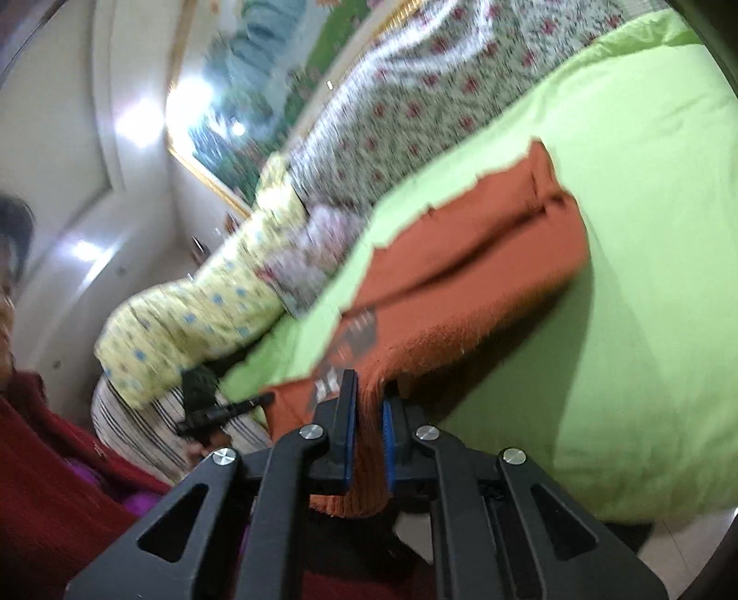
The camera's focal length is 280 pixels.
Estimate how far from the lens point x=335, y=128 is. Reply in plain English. That's 29.7 in.
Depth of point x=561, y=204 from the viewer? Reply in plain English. Somewhere near 8.9 in.
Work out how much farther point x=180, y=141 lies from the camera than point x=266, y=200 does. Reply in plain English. Point x=180, y=141 sits 11.4 in further back.
